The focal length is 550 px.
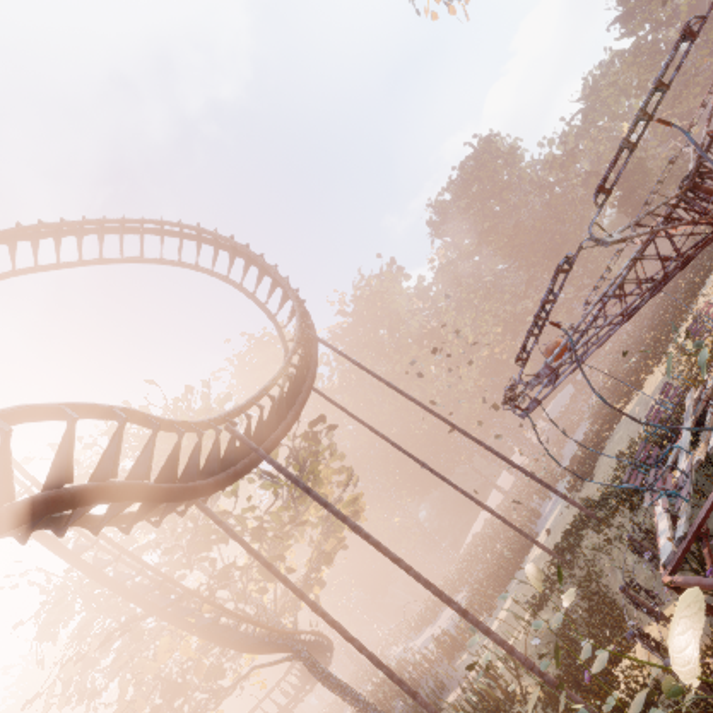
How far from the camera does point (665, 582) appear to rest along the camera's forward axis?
8.80 m

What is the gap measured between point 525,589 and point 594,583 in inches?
387

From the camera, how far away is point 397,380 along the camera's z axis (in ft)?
217

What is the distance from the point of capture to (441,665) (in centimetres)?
3090

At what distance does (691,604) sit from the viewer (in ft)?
11.4

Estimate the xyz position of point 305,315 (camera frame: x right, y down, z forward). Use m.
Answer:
(-2.17, -1.81, 22.71)

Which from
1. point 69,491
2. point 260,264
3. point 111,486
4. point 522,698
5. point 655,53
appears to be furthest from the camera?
point 655,53

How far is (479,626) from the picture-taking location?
433 inches

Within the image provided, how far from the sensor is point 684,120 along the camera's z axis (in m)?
61.0

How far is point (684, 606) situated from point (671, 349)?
871 inches

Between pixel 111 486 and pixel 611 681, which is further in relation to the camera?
pixel 611 681

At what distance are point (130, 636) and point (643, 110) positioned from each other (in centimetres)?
2259

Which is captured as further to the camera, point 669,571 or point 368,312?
point 368,312

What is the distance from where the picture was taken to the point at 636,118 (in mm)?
5373

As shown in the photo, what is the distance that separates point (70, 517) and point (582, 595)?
41.7 feet

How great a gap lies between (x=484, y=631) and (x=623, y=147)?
914 cm

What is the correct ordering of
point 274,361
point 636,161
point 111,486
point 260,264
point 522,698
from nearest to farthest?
point 111,486 → point 522,698 → point 260,264 → point 636,161 → point 274,361

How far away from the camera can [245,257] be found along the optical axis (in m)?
24.2

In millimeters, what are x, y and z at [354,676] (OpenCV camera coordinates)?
(-235, 29993, 54368)

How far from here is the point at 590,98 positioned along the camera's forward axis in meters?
64.3

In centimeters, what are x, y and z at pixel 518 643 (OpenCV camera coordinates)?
(531, 932, 1878)

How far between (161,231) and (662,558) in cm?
2233

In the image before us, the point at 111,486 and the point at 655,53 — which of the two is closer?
the point at 111,486
